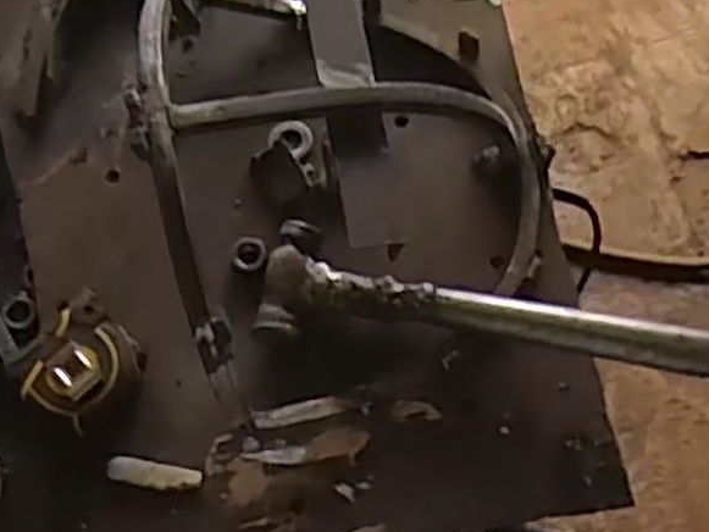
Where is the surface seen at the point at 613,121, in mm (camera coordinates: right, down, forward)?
(385, -214, 1433)

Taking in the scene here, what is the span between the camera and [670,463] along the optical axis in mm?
1288

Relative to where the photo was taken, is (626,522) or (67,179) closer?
(67,179)

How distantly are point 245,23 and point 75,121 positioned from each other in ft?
0.368

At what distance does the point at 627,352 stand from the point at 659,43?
3.717ft

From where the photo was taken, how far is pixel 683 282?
1380mm

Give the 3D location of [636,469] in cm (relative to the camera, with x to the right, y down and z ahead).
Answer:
(38.4, 27.8, 128.9)

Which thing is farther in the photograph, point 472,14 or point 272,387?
point 472,14

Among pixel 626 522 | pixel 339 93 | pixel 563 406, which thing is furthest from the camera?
pixel 626 522

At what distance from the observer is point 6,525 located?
477 mm

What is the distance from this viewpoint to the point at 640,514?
4.153 ft

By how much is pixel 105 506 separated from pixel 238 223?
163 millimetres

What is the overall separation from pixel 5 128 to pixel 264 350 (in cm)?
20.5

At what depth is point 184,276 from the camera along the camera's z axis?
0.396 m

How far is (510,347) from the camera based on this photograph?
470 mm

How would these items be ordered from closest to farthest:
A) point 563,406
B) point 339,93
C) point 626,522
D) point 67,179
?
1. point 339,93
2. point 563,406
3. point 67,179
4. point 626,522

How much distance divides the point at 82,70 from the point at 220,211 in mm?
119

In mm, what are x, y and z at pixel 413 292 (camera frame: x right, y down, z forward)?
(29, 13, 465)

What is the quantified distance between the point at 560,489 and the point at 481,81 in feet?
0.730

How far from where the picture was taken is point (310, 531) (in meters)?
0.452

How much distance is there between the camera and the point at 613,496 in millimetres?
452

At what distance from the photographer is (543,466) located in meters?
0.463
